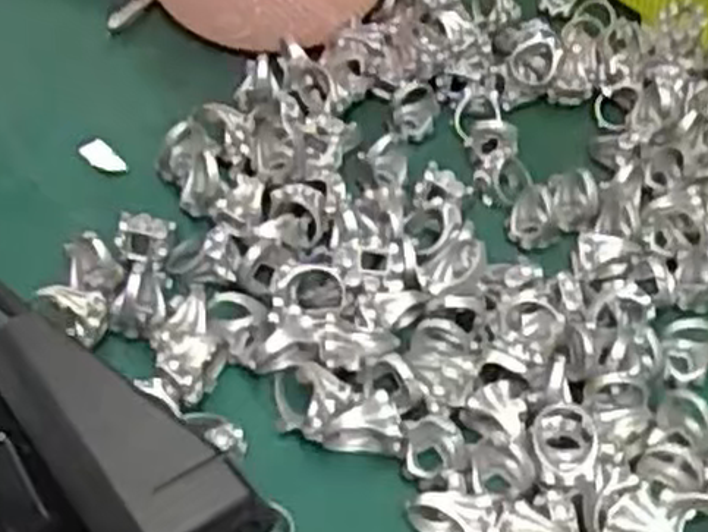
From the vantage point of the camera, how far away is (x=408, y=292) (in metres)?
0.37

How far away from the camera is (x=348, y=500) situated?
0.34 metres

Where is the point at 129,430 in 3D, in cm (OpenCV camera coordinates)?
(-4.5, 3.3, 21.6)

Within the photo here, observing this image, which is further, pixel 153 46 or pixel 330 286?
pixel 153 46

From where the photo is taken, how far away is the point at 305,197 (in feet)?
1.32

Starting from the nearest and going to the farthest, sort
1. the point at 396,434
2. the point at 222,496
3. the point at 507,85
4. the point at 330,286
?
the point at 222,496, the point at 396,434, the point at 330,286, the point at 507,85

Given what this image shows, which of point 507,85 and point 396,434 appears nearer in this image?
point 396,434

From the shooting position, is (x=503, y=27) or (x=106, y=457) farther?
(x=503, y=27)

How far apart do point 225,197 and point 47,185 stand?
74mm

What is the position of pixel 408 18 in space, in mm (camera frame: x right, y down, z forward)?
(25, -113, 482)

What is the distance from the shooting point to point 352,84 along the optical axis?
46.6 centimetres

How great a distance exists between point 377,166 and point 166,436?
235mm

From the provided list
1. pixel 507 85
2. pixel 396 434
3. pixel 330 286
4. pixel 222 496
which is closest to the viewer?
pixel 222 496

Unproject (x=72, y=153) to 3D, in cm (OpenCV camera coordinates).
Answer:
(-11.3, -4.5, 43.1)

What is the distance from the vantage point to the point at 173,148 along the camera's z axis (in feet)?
1.41

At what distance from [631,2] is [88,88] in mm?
285

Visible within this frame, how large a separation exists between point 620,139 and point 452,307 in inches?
5.34

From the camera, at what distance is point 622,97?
0.48 metres

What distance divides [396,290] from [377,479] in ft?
0.22

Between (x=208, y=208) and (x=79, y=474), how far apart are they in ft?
0.66

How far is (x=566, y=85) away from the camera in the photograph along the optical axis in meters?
0.48

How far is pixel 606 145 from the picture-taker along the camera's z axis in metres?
0.46

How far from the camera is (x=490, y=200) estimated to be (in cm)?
43.9
